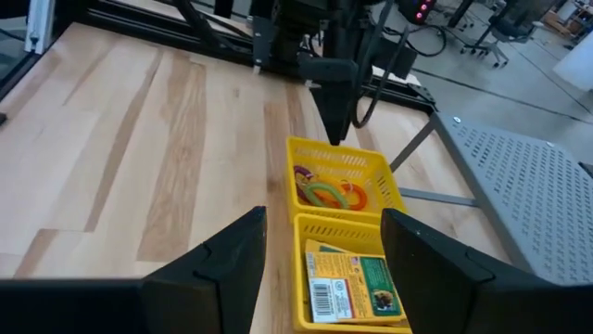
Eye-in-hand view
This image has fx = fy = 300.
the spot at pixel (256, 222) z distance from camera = 3.6 inches
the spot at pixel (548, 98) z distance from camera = 173.9 inches
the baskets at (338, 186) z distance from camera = 16.3 inches
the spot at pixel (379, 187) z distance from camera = 16.9 inches
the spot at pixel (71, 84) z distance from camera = 15.9 inches
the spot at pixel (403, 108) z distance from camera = 27.4 inches
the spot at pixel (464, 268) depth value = 2.5 inches
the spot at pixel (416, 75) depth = 130.8 inches
